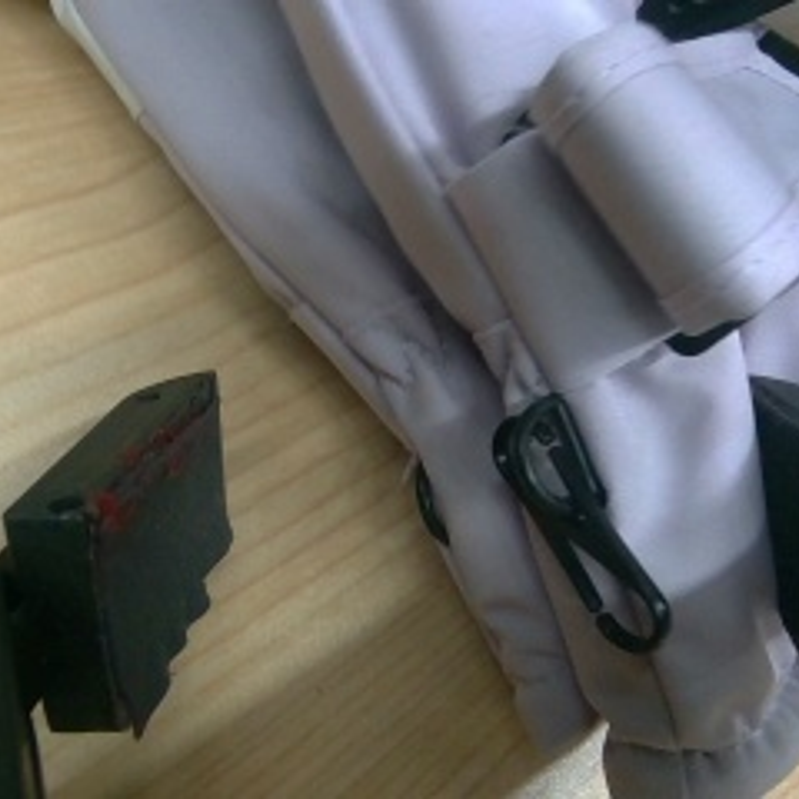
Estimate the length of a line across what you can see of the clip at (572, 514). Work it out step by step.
True span ≈ 3.0 cm
Edge pixels: (521, 414), (644, 655)
Span in the image = √((644 − 521)² + (655 − 414)²) = 271 px
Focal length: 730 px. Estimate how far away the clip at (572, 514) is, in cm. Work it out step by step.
Distance = focal length × true span / span in the image = 730 × 3.0 / 271 = 8.1 cm
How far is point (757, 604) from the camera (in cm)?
8.2
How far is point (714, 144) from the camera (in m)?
0.07
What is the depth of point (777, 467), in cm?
8.2
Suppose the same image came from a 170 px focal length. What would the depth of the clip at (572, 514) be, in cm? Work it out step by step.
Distance = focal length × true span / span in the image = 170 × 3.0 / 271 = 1.9 cm
